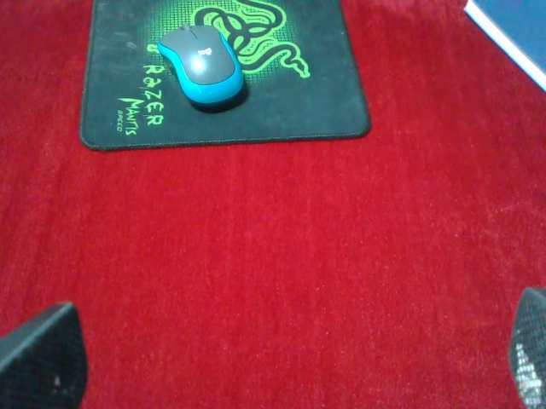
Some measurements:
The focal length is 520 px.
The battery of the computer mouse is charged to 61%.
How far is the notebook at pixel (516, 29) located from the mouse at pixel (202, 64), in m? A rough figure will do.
~0.30 metres.

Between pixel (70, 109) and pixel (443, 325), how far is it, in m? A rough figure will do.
~0.34 metres.

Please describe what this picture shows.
The picture shows a red surface with a blue and grey computer mouse on a dark Razer mouse pad, part of a blue and white object in the upper right corner, and dark gripper fingers at the lower left and right edges.

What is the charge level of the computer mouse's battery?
The battery of the computer mouse is charged to 61%.

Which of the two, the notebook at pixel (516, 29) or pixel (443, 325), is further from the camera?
The notebook at pixel (516, 29).

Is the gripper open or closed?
The gripper is open.

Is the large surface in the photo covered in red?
Yes, the large surface is red.

